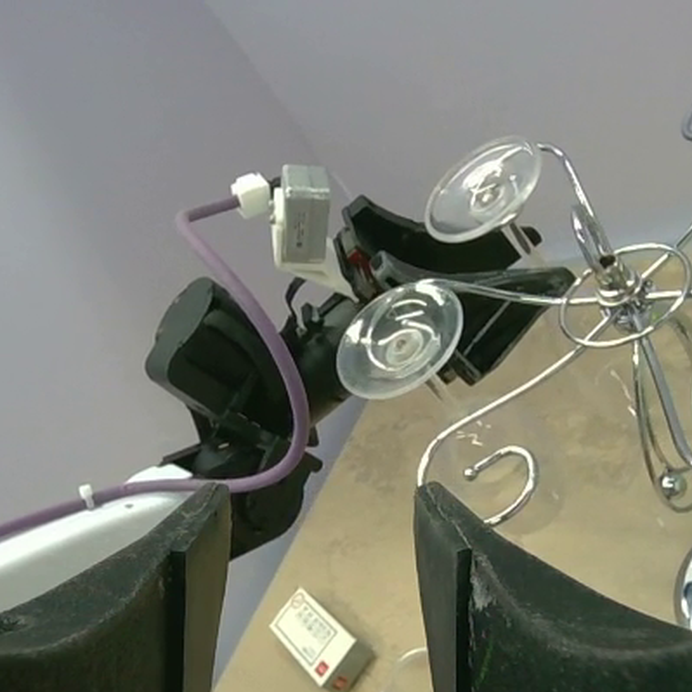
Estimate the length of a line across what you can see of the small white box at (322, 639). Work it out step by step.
Real span ≈ 5.7 cm
Edge pixels: (300, 665), (338, 623)
Span in the image = √((338 - 300)² + (665 - 623)²) = 57 px
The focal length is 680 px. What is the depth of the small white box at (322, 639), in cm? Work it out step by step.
Distance = focal length × real span / span in the image = 680 × 5.7 / 57 = 68.0 cm
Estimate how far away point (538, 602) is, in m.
0.083
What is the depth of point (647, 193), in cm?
73.3
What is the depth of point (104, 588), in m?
0.089
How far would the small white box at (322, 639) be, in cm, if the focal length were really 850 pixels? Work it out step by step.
Distance = focal length × real span / span in the image = 850 × 5.7 / 57 = 85.0 cm
